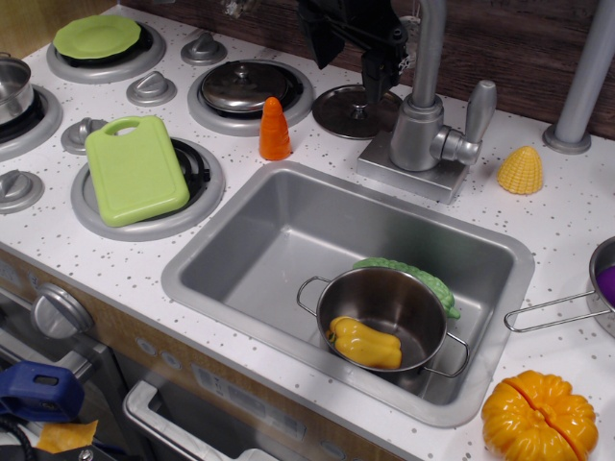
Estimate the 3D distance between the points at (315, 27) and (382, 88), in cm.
6.7
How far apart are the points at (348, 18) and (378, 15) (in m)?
0.019
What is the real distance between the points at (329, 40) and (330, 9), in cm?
5.5
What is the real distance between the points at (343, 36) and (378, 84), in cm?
4.3
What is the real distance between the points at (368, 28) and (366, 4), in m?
0.019
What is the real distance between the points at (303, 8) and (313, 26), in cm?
1.4
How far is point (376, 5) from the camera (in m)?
0.384
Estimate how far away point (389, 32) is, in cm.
37.0
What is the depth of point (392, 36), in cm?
36.8
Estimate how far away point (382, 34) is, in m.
0.370
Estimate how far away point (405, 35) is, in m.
0.367
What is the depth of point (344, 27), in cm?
40.6
